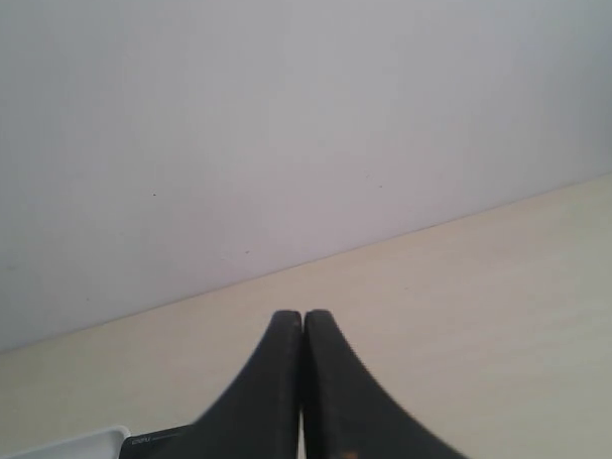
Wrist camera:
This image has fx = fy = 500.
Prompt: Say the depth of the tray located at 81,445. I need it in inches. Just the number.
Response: 19.1

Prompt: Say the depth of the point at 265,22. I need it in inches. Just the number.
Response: 22.8

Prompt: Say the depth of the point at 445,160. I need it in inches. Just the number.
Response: 26.0

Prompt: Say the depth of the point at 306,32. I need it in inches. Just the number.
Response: 23.0

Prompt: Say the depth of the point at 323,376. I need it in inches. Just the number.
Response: 3.4

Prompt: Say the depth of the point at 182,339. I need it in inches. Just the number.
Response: 24.4

